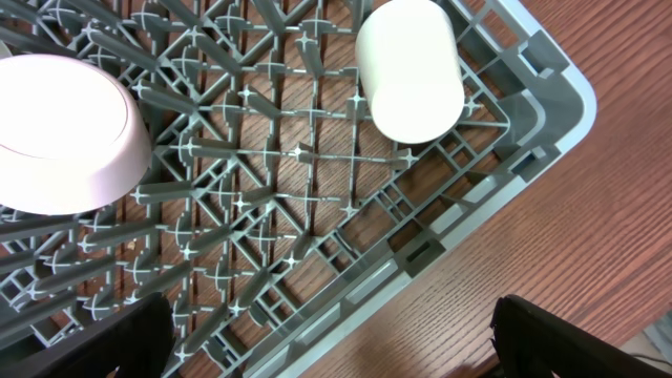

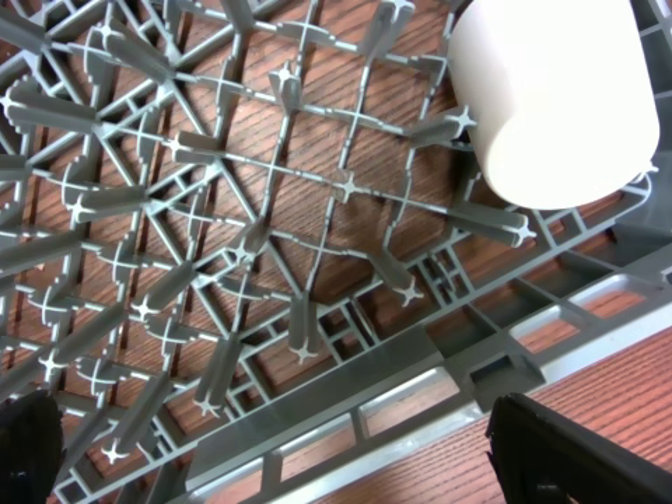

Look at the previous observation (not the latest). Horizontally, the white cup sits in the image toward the left.
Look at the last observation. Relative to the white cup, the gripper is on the left.
